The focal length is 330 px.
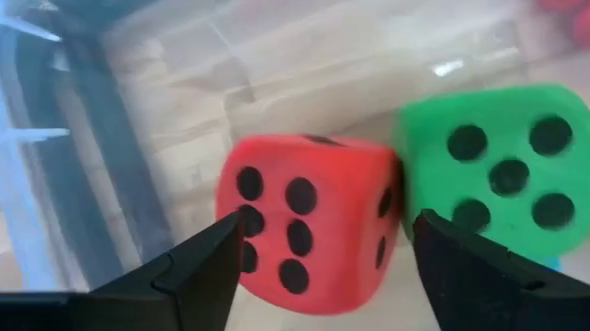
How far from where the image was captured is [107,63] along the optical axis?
25.0 centimetres

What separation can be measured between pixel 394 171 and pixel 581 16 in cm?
15.5

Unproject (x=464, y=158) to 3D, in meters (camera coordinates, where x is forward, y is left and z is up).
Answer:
(0.141, -0.074, 0.003)

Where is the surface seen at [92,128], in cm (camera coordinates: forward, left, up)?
(23.9, 15.0, 2.7)

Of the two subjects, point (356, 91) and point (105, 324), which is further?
point (356, 91)

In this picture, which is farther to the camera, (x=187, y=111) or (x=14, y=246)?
(x=14, y=246)

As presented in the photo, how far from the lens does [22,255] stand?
28.2 cm

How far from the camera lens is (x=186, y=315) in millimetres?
64

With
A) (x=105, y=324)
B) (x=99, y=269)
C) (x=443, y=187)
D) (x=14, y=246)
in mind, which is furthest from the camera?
(x=14, y=246)

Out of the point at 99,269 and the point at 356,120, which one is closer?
the point at 356,120

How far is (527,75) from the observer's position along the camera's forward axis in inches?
8.12

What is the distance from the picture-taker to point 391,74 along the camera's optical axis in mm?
220

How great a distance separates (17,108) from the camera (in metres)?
0.239

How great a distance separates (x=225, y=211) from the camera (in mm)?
164

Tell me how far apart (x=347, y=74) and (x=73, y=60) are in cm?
19.9

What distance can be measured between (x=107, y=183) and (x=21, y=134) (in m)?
0.071

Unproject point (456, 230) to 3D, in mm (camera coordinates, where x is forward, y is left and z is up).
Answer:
(88, -44, -18)

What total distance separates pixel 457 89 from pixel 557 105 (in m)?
0.087

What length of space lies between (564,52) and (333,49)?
0.479 ft

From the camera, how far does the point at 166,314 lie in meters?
0.057

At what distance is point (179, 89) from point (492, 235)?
0.725 ft

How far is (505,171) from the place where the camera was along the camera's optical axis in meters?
0.138

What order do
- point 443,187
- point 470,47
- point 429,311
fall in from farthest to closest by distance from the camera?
point 429,311
point 470,47
point 443,187
